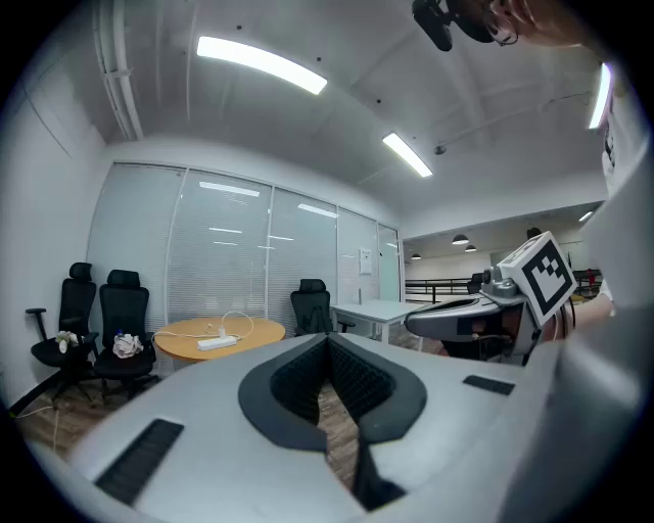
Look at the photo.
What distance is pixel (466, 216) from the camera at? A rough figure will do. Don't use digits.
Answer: Two hundred forty-two centimetres
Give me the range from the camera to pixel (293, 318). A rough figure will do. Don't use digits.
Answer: One hundred eighty-three centimetres
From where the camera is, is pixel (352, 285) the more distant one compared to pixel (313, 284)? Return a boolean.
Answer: True
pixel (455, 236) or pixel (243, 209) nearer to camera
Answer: Pixel (243, 209)
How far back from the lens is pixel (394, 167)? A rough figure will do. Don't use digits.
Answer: Two hundred eighty-seven centimetres
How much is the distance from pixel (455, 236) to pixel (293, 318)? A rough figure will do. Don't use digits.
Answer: Five hundred nine centimetres
